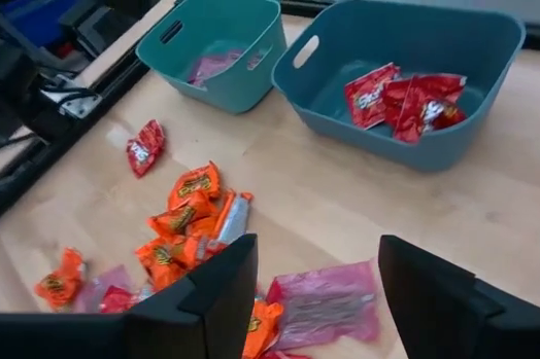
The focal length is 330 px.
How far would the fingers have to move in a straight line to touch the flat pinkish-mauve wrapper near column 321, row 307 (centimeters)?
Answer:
19.0
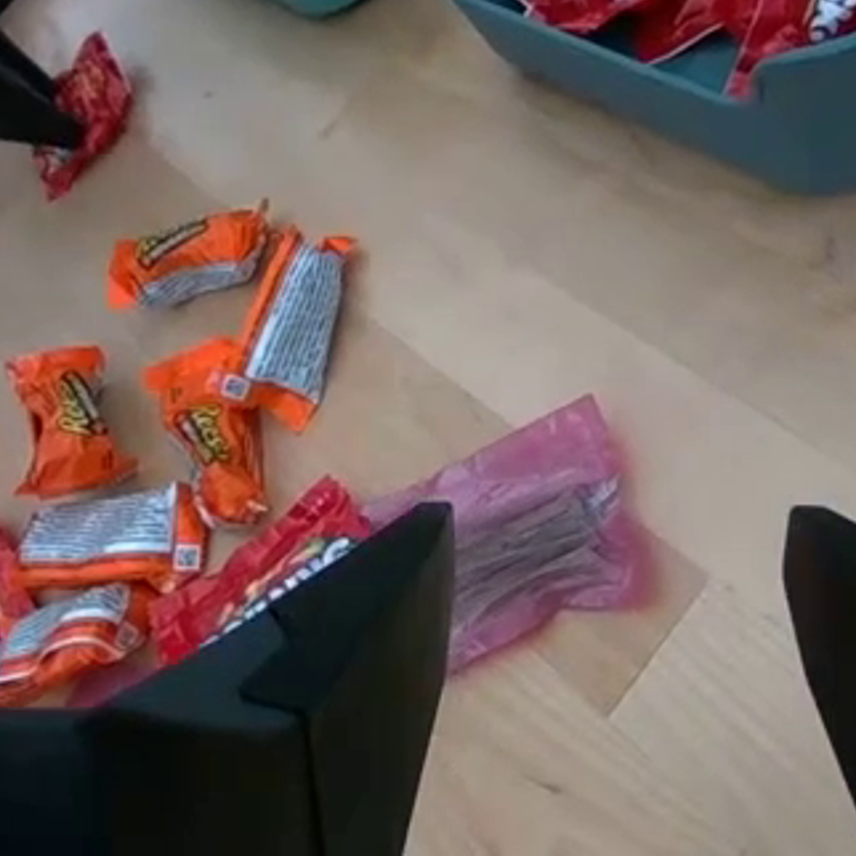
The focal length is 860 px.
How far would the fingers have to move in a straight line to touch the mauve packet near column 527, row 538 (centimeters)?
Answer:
15.2
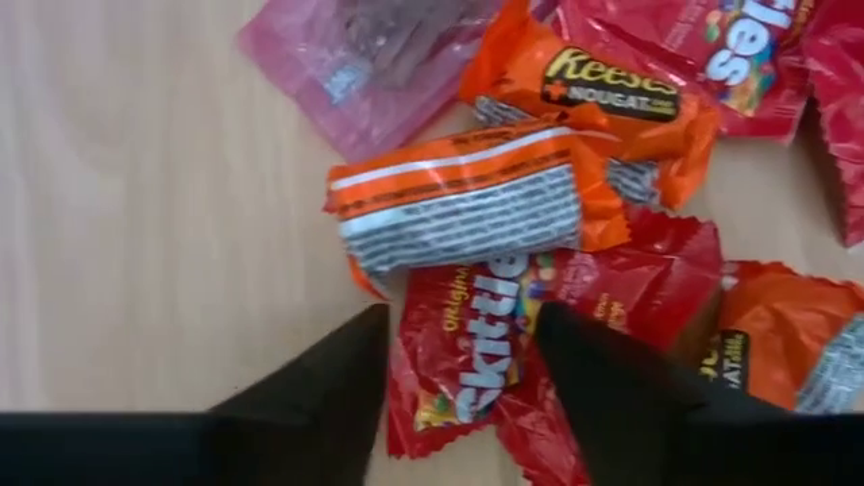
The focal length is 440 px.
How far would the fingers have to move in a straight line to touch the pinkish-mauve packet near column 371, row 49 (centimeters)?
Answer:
7.1
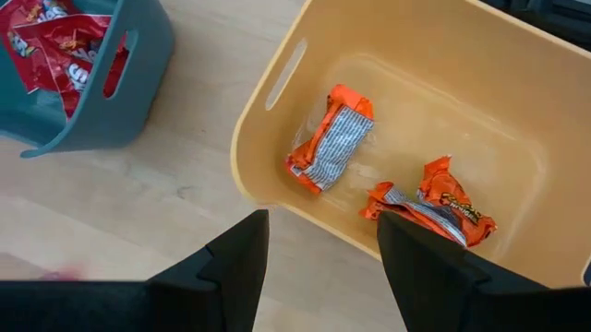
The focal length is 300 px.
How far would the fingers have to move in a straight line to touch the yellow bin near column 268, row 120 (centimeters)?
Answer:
9.0
